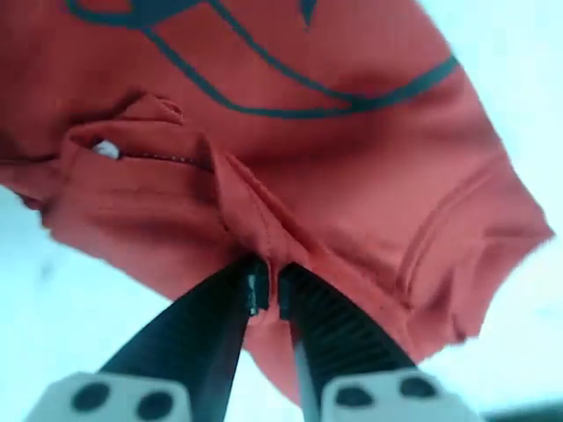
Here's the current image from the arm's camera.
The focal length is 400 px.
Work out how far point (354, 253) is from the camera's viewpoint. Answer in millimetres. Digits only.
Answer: 138
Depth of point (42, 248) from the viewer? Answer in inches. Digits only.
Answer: 5.9
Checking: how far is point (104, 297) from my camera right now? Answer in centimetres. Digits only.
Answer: 15.8
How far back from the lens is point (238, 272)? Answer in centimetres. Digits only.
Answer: 12.4
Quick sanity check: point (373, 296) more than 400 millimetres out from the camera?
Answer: No.
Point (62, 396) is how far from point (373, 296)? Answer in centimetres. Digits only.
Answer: 10.4
